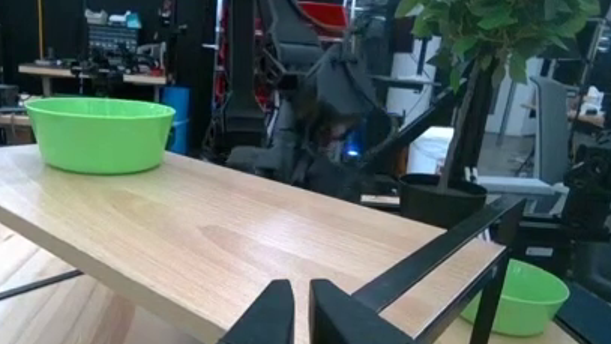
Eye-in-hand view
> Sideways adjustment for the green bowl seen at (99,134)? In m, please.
0.130 metres left
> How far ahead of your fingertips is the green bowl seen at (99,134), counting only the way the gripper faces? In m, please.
0.266 metres
